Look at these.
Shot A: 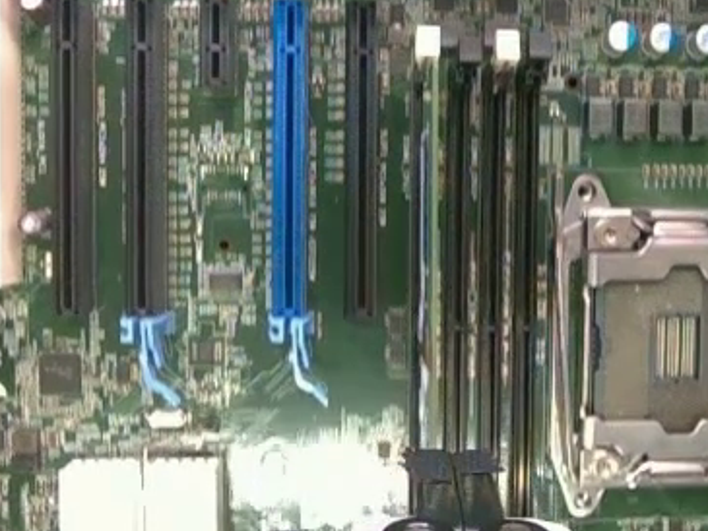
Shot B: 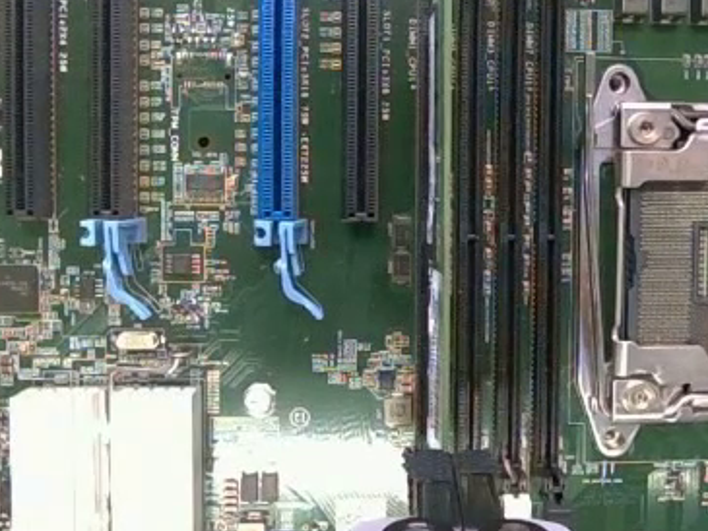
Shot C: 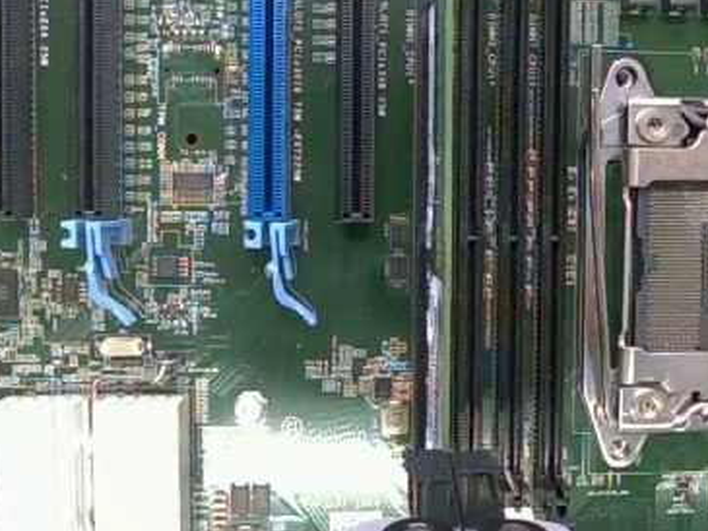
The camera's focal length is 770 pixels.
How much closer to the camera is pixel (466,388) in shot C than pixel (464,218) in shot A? 3.4 cm.
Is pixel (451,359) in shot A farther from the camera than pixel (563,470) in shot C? Yes.
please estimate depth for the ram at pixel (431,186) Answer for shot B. 19.5 cm.
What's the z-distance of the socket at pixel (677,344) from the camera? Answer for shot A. 22.4 cm.
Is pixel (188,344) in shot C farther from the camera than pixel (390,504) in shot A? No.
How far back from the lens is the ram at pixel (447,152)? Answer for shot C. 17.9 cm.
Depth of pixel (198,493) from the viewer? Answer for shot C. 19.4 cm.
